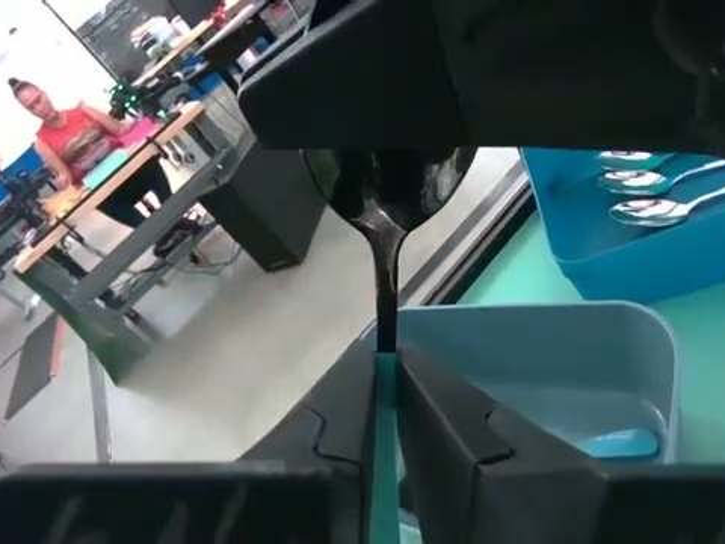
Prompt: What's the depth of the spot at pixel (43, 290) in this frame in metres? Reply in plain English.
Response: Seen from the camera, the spot at pixel (43, 290) lies at a depth of 2.51 m.

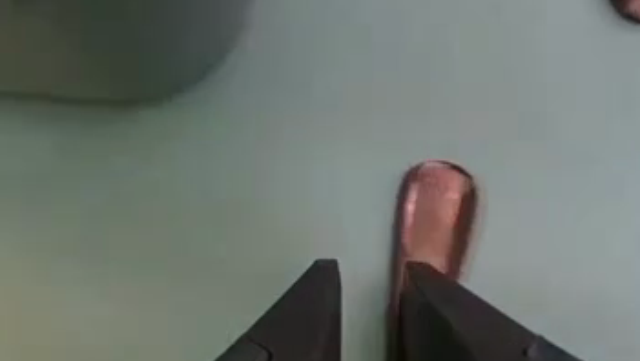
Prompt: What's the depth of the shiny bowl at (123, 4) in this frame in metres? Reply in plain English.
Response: Seen from the camera, the shiny bowl at (123, 4) lies at a depth of 0.09 m.

